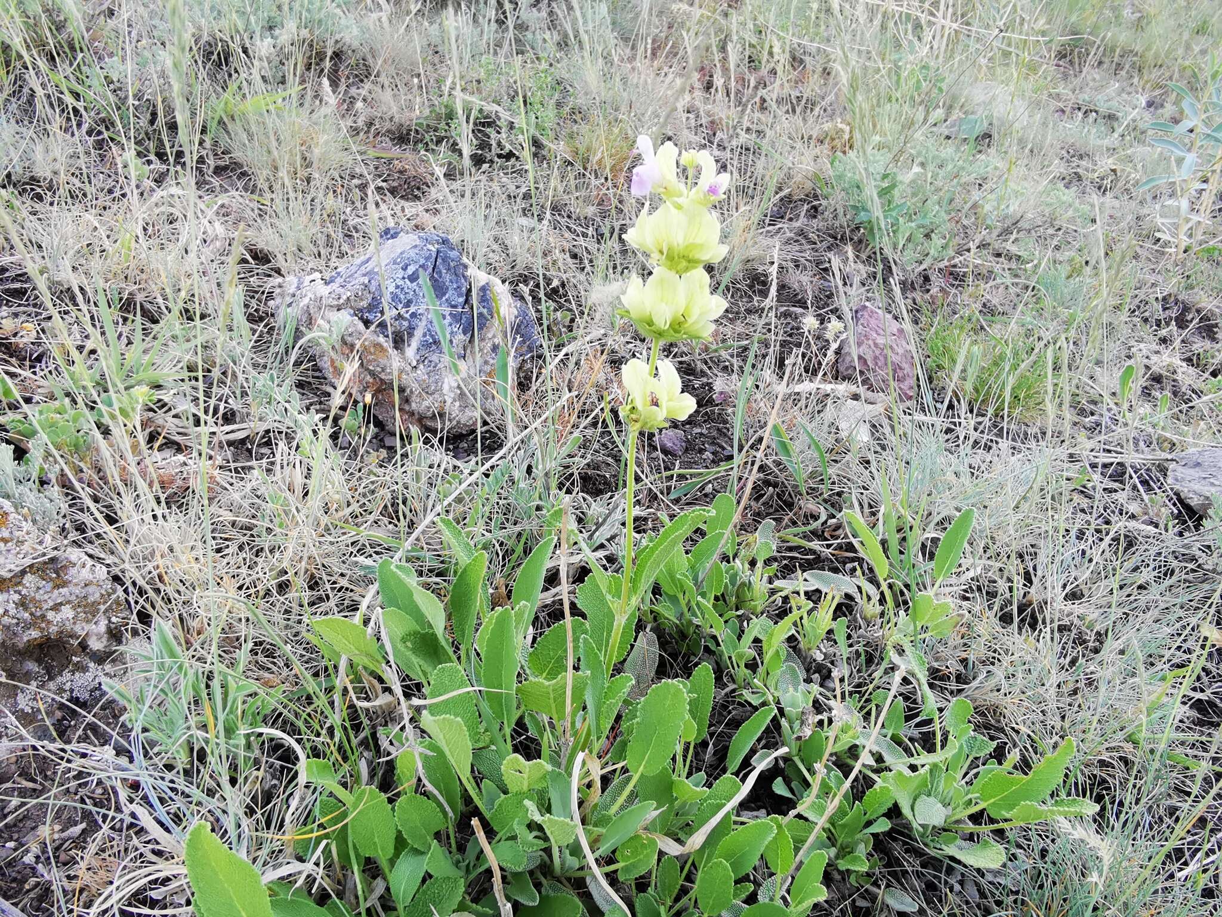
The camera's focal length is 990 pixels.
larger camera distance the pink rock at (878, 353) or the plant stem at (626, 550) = pink rock
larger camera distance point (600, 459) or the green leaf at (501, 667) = point (600, 459)
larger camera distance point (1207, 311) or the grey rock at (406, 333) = point (1207, 311)
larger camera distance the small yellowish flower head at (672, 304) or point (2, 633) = point (2, 633)
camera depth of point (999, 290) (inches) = 38.1
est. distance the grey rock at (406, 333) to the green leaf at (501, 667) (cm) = 31.8
